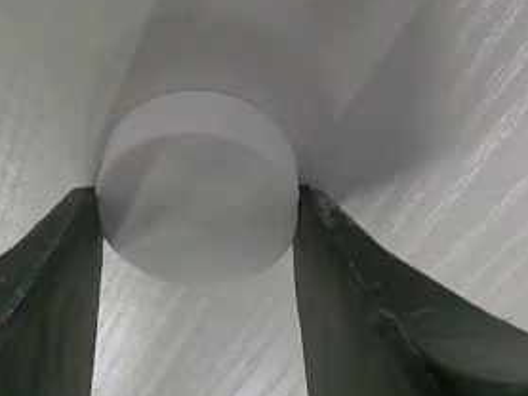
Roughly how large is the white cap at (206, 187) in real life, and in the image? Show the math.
True size ≈ 3.6 cm
Edge pixels: (98, 187), (296, 187)
Size in pixels = 296 - 98 = 198 px
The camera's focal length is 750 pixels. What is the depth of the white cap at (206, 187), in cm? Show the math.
Depth = focal length × true size / size in pixels = 750 × 3.6 / 198 = 13.6 cm
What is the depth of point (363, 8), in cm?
12.8
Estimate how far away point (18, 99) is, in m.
0.143
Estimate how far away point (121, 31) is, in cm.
13.4
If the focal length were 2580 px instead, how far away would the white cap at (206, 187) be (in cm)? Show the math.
Depth = focal length × true size / size in pixels = 2580 × 3.6 / 198 = 46.9 cm
